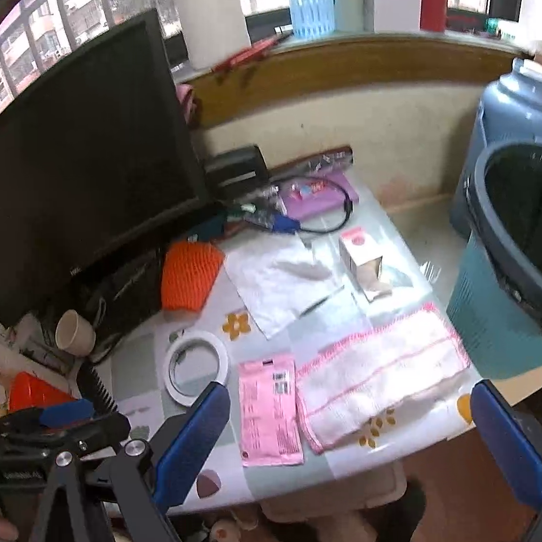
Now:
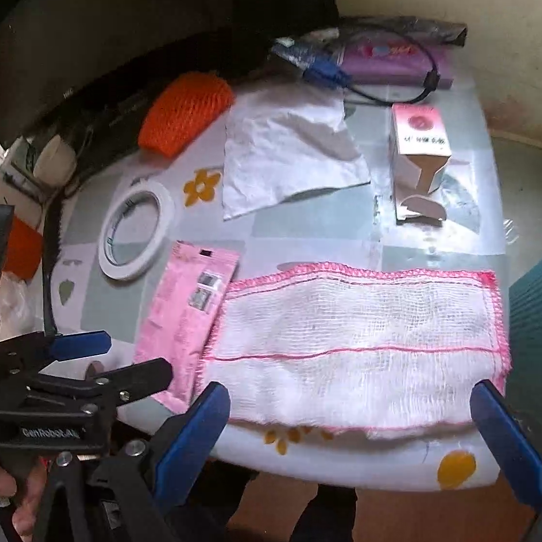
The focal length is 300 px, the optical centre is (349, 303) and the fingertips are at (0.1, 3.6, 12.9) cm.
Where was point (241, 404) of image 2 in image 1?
[340, 426]
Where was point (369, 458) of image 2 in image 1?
[420, 422]
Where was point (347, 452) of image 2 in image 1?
[407, 425]
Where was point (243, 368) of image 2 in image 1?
[333, 407]
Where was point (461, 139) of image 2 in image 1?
[380, 237]
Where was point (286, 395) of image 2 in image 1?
[364, 404]
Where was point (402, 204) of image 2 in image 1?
[368, 291]
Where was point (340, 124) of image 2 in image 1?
[314, 258]
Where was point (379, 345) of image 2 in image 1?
[396, 359]
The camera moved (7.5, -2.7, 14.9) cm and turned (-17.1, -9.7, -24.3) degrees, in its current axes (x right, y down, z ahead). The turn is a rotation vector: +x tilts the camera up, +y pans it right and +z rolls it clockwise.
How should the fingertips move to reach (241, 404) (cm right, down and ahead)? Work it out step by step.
In image 1: (340, 426)
Lens distortion: noticeable, but triangulation still works here
With the camera's turn undone = (340, 426) rotated by (17.1, 9.7, 24.3) degrees = (360, 329)
Disparity in x = 360 − 241 = 119 px
Pixels from centre = 360 − 349 = 11 px
Depth = (focal length × move right − pixels from centre × move ahead) / disparity = (300 × 7.5 − 11 × 14.9) / 119 = (2250 − 163.9) / 119 = 2086.1 / 119 = 17.5 cm
Right of the camera ≈ -6.9 cm
Down from the camera ≈ 6.5 cm
From the fingertips = (right, down, depth) − fingertips = (-6.9, 6.5, 17.5) − (0.1, 3.6, 12.9) = (-7.0, 2.9, 4.6) cm
Is that point where the fingertips would close? no
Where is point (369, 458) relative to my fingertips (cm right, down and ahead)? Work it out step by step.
In image 1: (420, 422)
Lens distortion: noticeable, but triangulation still works here
With the camera's turn undone = (420, 422) rotated by (17.1, 9.7, 24.3) degrees = (431, 360)
Disparity in y = 360 − 458 = -98 px
Pixels from centre = 360 − 303 = 57 px
Depth = (focal length × move down − pixels from centre × move ahead) / disparity = (300 × (-2.7) − 57 × 14.9) / (-98) = (-810 − 849.3) / (-98) = -1659.3 / (-98) = 16.9 cm
Right of the camera ≈ 1.2 cm
Down from the camera ≈ 9.7 cm
From the fingertips = (right, down, depth) − fingertips = (1.2, 9.7, 16.9) − (0.1, 3.6, 12.9) = (1.1, 6.1, 4.0) cm
Is that point where the fingertips would close? no
